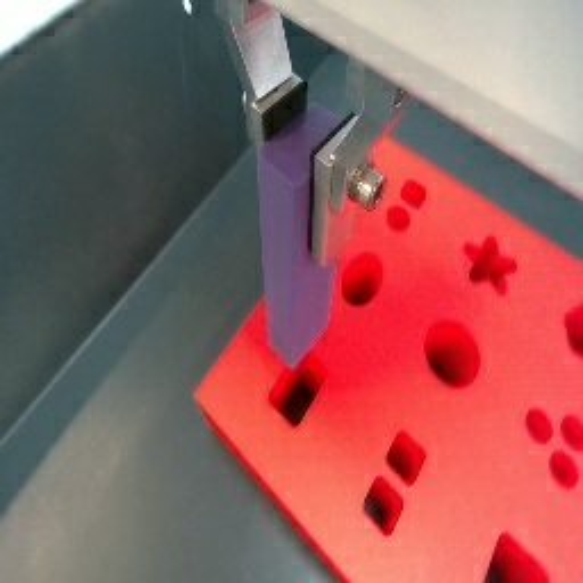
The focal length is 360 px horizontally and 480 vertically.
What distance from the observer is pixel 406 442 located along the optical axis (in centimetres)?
21.2

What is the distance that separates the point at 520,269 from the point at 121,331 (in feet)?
1.01

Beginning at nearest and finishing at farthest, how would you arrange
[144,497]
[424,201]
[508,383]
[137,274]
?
[508,383] → [144,497] → [424,201] → [137,274]

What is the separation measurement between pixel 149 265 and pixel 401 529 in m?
0.25

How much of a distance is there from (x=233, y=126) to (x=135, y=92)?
10.4 cm

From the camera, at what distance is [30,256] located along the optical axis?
9.63 inches

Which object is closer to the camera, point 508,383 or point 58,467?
point 508,383

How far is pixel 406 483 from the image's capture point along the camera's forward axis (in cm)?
21.5

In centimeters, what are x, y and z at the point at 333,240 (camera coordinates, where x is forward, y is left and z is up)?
(13.8, -1.9, 1.5)

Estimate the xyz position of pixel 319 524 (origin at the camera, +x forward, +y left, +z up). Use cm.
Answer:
(19.1, -1.9, -9.5)

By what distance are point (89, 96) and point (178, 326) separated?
0.14 m

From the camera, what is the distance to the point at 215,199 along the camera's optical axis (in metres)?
0.35

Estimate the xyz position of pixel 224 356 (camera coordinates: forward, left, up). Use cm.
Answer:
(23.2, 4.0, -3.2)

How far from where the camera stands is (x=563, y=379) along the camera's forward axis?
0.22 m

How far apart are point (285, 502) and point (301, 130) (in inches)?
5.80

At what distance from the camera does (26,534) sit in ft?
0.77

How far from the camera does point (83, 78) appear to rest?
24.1cm

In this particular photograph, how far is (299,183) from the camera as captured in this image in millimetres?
120

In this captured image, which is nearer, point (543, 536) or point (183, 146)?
point (543, 536)

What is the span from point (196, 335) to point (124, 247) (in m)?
0.08

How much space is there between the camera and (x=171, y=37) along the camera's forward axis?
0.922 feet

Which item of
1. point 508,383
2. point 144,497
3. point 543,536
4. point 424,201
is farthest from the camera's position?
point 424,201

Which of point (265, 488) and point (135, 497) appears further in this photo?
point (135, 497)
